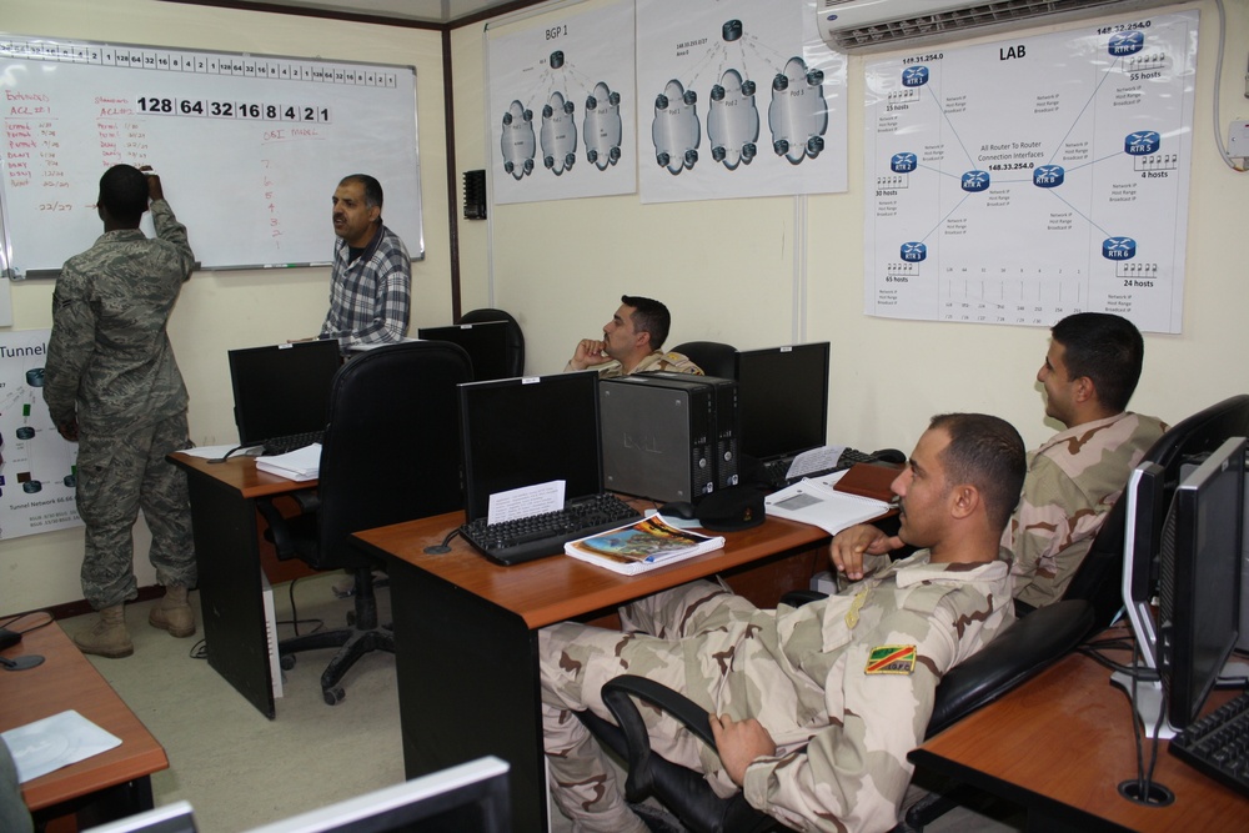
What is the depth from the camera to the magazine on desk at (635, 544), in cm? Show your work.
Opposite edges: (564, 550), (724, 540)
Physical span across the view ≈ 37.0 cm
Apparent span = √((724 − 564)² + (550 − 540)²) = 160 px
Focal length ≈ 970 px
Depth = focal length × physical span ÷ apparent span = 970 × 37.0 ÷ 160 = 224.3 cm
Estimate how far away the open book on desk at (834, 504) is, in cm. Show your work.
Opposite edges: (765, 499), (890, 505)
Physical span across the view ≈ 33.8 cm
Apparent span = √((890 − 765)² + (505 − 499)²) = 125 px
Depth = focal length × physical span ÷ apparent span = 970 × 33.8 ÷ 125 = 262.3 cm
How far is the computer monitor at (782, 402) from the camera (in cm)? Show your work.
Opposite edges: (782, 345), (782, 457)
Physical span across the view ≈ 35.9 cm
Apparent span = 457 − 345 = 112 px
Depth = focal length × physical span ÷ apparent span = 970 × 35.9 ÷ 112 = 310.9 cm
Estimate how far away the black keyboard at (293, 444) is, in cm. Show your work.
Opposite edges: (262, 448), (322, 438)
Physical span across the view ≈ 20.8 cm
Apparent span = √((322 − 262)² + (448 − 438)²) = 61 px
Depth = focal length × physical span ÷ apparent span = 970 × 20.8 ÷ 61 = 330.8 cm
